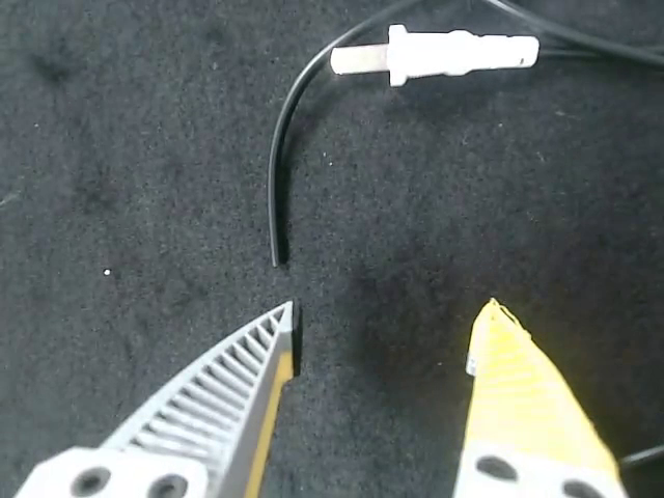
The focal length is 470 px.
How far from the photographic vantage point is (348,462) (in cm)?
13.9

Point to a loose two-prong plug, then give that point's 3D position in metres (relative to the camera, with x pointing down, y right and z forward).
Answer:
(435, 54), at (-0.051, 0.031, 0.128)

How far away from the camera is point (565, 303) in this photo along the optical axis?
12.6 cm

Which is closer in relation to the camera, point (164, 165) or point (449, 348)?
point (449, 348)

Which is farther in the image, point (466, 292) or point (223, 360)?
point (466, 292)

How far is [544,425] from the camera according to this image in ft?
0.27

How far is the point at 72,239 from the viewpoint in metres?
0.17

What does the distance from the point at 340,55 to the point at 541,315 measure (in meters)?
0.09

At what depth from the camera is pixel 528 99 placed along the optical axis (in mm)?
133

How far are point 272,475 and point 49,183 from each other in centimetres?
13.4

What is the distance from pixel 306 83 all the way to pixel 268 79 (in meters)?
0.01

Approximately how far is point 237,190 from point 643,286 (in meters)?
0.12

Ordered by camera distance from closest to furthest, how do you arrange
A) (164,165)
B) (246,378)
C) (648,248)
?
1. (246,378)
2. (648,248)
3. (164,165)

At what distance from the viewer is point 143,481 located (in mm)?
71

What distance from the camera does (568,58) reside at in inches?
5.18

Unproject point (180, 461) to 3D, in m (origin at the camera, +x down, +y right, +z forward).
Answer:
(0.034, -0.022, 0.074)

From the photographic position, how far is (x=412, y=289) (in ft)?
0.45

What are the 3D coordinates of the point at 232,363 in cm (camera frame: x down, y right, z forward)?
(2.6, -1.9, 10.2)
